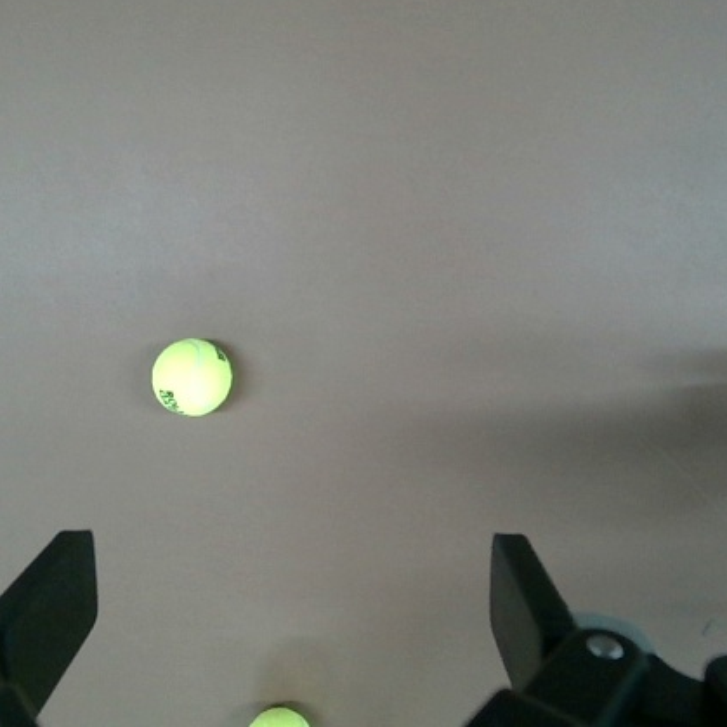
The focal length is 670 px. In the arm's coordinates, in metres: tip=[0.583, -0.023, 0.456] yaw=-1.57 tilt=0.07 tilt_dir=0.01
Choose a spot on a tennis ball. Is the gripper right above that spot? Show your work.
Tennis ball: pixel (193, 372)
Spot straight below the gripper: (325, 374)
Offset right in the image ≈ -0.110 m
Offset up in the image ≈ 0.010 m
Image right, in the arm's axes = (cos(yaw), sin(yaw)) = (cos(-1.57), sin(-1.57)) = (0.001, -1.000)
Image up, in the arm's axes = (-sin(yaw), cos(yaw)) = (1.000, 0.001)
Move = offset right × image right + offset up × image up = -0.110 × (0.001, -1.000) + 0.010 × (1.000, 0.001) = (0.010, 0.110) m
Target = tip + move = (0.583, -0.023) + (0.010, 0.110) = (0.593, 0.087) m
Distance to move = √(0.010² + 0.110²) = 0.110 m
Lined up (within 0.02 m)? 0.110 ≥ 0.02, so no
